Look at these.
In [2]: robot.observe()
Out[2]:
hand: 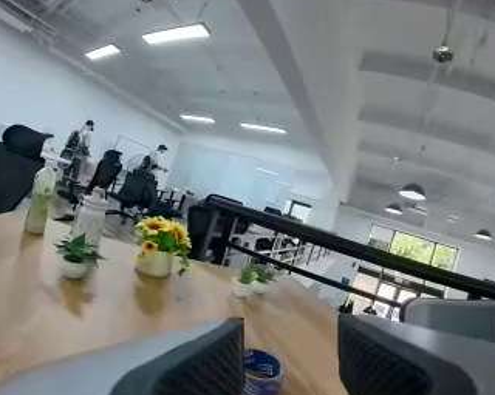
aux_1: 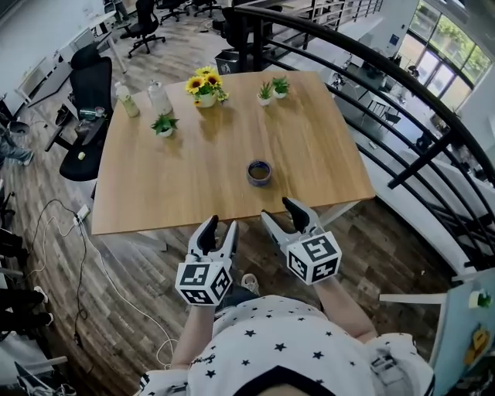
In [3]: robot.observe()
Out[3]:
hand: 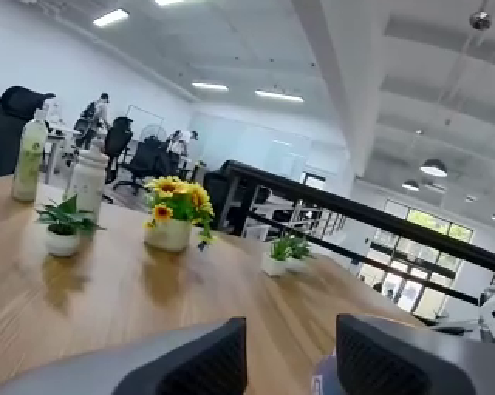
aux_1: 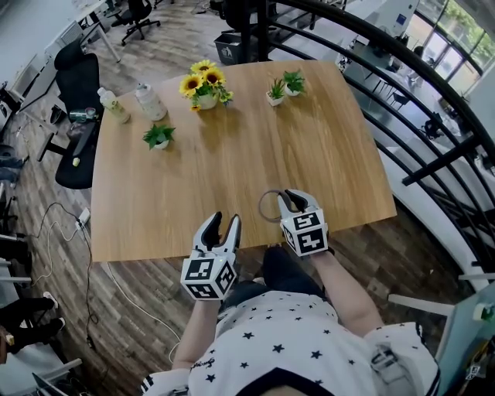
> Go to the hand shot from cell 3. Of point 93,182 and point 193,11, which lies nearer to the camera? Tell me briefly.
point 93,182
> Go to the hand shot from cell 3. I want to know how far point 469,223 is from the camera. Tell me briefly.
I'd estimate 435 centimeters.
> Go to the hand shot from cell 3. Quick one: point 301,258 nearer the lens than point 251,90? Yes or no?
yes
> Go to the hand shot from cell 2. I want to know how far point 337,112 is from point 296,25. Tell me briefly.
Best guess: 179 centimeters.
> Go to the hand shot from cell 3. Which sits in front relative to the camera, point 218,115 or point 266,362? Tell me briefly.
Point 266,362 is nearer the lens.
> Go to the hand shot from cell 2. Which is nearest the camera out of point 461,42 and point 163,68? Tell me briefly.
The nearer one is point 461,42.
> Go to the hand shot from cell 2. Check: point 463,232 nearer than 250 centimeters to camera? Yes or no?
no
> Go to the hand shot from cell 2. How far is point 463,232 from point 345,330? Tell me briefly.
~720 centimeters
